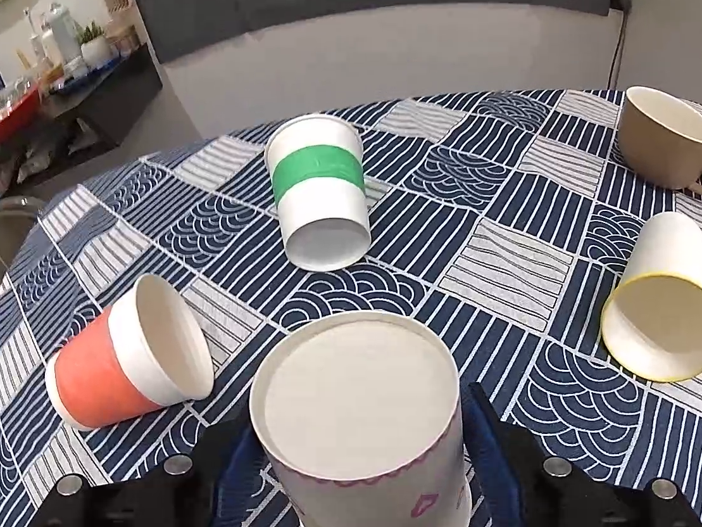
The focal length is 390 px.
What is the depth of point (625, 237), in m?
0.245
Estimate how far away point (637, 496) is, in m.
0.061
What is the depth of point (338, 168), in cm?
23.1
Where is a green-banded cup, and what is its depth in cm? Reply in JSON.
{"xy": [318, 190], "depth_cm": 22.1}
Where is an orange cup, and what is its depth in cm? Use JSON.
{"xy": [126, 361], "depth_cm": 15.9}
